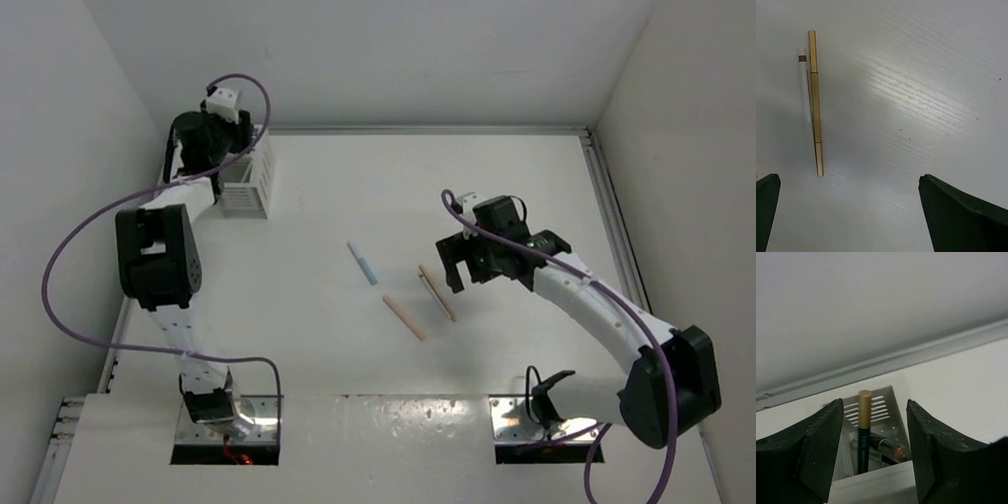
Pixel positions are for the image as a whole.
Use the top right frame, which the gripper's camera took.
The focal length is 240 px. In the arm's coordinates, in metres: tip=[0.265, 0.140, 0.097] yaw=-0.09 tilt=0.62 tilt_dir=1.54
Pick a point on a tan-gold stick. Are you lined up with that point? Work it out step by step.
Tan-gold stick: pixel (814, 105)
Where the gripper would land if lowered vertically: (853, 139)
Gap right in the picture ≈ -0.041 m
Gap up in the picture ≈ 0.038 m
Picture right, in the arm's axes = (cos(yaw), sin(yaw)) = (cos(-0.09), sin(-0.09)) = (0.996, -0.090)
Picture up, in the arm's axes = (-sin(yaw), cos(yaw)) = (0.090, 0.996)
Move = gap right × picture right + gap up × picture up = -0.041 × (0.996, -0.090) + 0.038 × (0.090, 0.996) = (-0.037, 0.042) m
Target = tip + move = (0.265, 0.140) + (-0.037, 0.042) = (0.228, 0.182) m
Length of the move = √((-0.037)² + 0.042²) = 0.056 m
Lined up (within 0.02 m)? 0.056 ≥ 0.02, so no
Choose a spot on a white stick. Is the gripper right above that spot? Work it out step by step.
White stick: pixel (803, 87)
Where the gripper would land if lowered vertically: (853, 139)
Gap right in the picture ≈ -0.051 m
Gap up in the picture ≈ 0.056 m
Picture right, in the arm's axes = (cos(yaw), sin(yaw)) = (cos(-0.09), sin(-0.09)) = (0.996, -0.090)
Picture up, in the arm's axes = (-sin(yaw), cos(yaw)) = (0.090, 0.996)
Move = gap right × picture right + gap up × picture up = -0.051 × (0.996, -0.090) + 0.056 × (0.090, 0.996) = (-0.046, 0.060) m
Target = tip + move = (0.265, 0.140) + (-0.046, 0.060) = (0.219, 0.200) m
Length of the move = √((-0.046)² + 0.060²) = 0.076 m
Lined up (within 0.02 m)? 0.076 ≥ 0.02, so no
